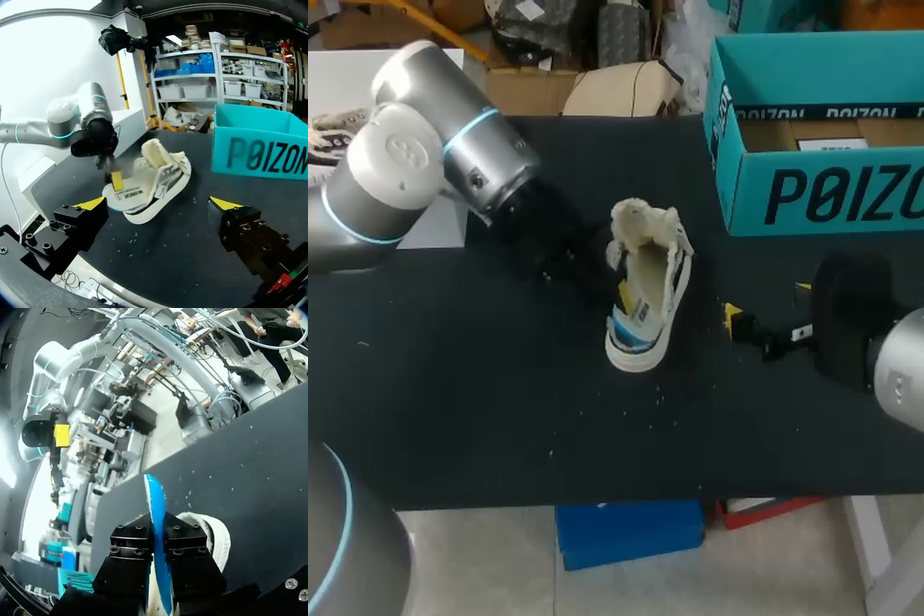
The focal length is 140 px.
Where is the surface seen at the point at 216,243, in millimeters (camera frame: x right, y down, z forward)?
(128, 187, 213)

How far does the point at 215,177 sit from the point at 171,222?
0.644 ft

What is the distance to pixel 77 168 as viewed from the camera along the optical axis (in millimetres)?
568

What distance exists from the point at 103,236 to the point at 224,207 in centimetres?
30.4

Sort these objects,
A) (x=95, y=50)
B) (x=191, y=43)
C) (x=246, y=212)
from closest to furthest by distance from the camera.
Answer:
1. (x=246, y=212)
2. (x=95, y=50)
3. (x=191, y=43)

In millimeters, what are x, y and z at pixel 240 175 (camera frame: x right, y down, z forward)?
(267, 68, 358)

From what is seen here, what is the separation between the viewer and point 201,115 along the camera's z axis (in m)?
2.018

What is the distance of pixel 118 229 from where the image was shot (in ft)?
0.941

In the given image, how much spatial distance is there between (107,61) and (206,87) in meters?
1.667

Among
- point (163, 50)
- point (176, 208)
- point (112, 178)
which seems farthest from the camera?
point (163, 50)

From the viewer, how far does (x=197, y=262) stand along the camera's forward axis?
0.190 meters

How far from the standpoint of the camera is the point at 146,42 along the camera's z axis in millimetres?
1577

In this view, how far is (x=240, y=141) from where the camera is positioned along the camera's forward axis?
308 mm

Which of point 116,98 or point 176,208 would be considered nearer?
point 176,208

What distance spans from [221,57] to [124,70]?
5.424 feet

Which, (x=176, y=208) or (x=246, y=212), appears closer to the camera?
(x=246, y=212)

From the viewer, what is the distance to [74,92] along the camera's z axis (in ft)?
4.659

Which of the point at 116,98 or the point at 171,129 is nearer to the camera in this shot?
the point at 116,98

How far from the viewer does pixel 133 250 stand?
0.237m

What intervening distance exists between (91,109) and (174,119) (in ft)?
8.036

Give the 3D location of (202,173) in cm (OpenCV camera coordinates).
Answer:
(15.6, 6.1, 41.0)

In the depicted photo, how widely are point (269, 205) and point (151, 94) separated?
8.226ft

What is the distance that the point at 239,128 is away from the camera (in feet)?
0.960
